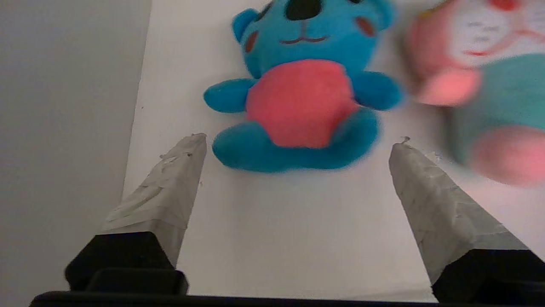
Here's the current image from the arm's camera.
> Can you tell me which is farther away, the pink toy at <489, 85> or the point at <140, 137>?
point at <140, 137>
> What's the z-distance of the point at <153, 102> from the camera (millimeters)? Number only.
283
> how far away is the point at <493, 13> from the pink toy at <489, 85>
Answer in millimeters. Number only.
70
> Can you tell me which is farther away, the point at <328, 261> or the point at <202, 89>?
point at <202, 89>
